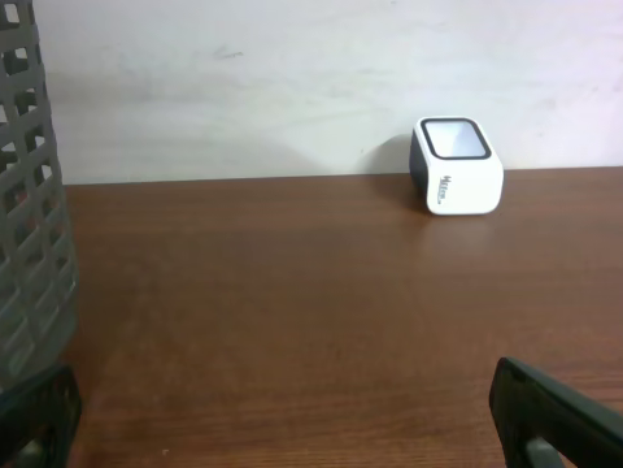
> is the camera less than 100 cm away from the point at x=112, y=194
Yes
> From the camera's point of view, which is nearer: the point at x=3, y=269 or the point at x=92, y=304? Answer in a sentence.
Comparing how far the point at x=3, y=269 and the point at x=92, y=304 are from the camera, the nearer is the point at x=3, y=269.
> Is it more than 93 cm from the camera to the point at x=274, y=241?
No
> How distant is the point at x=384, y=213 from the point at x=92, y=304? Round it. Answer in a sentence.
The actual distance between the point at x=92, y=304 and the point at x=384, y=213 is close to 34 cm.
